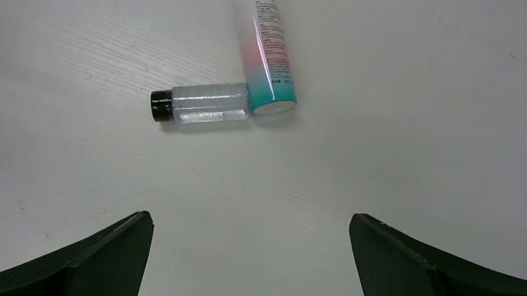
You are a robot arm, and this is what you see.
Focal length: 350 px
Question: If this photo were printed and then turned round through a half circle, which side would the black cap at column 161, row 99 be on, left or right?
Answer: right

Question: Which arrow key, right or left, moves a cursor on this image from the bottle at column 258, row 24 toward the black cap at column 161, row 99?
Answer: left

